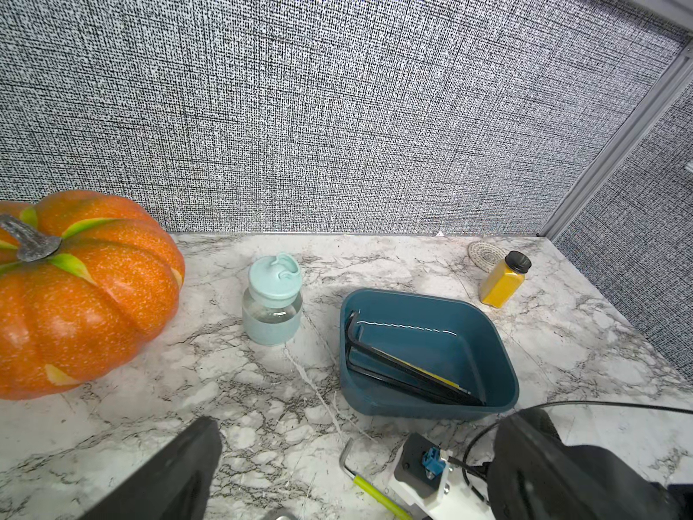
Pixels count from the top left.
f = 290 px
How far sideways must you move the gripper to be aligned with the pumpkin located at (55, 280)?
From here, 264 mm to the left.
the jar located at (272, 300) less than 400 mm from the end effector fingertips
True or false?
true
Distance the end effector must still advance to come level with the pumpkin located at (55, 280)?
Something like 163 mm.
